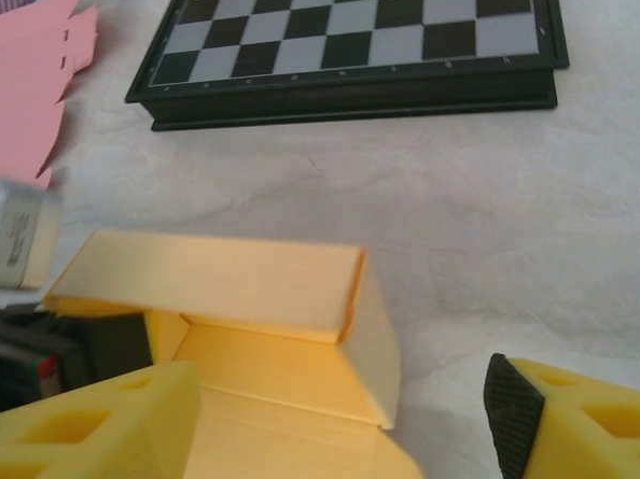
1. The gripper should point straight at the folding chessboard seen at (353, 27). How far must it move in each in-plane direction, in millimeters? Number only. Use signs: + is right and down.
+10, -63
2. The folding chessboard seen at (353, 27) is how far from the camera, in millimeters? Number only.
348
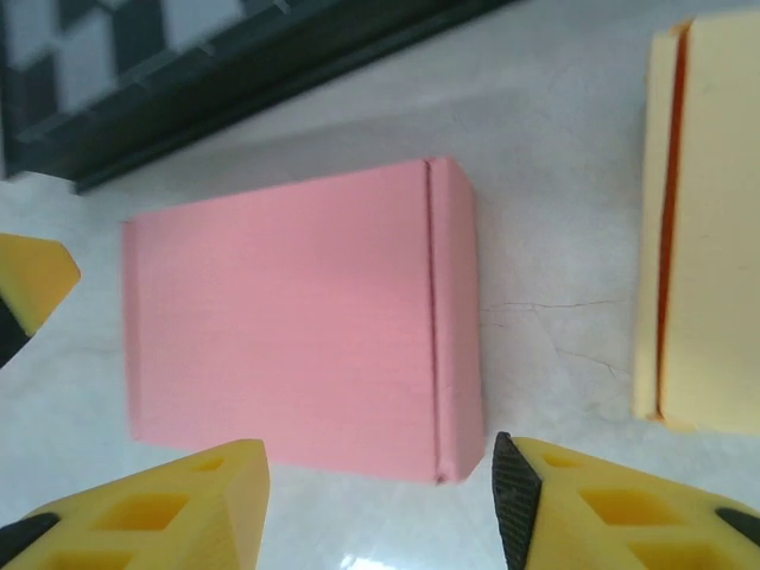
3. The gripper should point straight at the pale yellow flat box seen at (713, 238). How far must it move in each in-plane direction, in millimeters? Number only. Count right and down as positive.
+81, -33
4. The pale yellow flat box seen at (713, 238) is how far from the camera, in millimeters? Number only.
113
